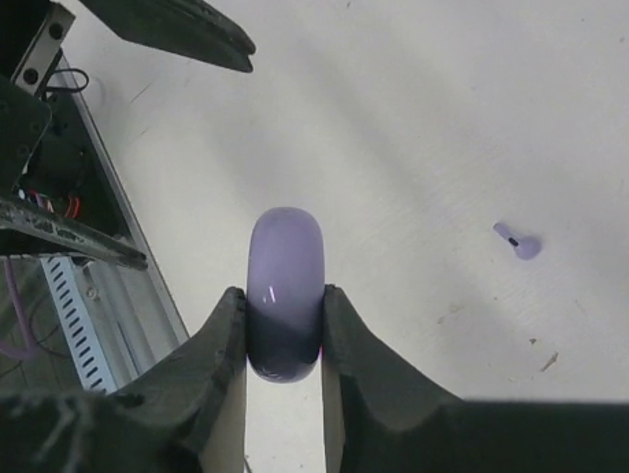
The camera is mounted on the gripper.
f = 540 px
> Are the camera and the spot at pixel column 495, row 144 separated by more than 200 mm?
Yes
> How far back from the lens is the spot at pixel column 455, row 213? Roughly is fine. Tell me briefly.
Its depth is about 388 mm.
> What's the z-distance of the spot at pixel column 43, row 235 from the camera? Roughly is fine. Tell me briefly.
The depth is 146 mm.
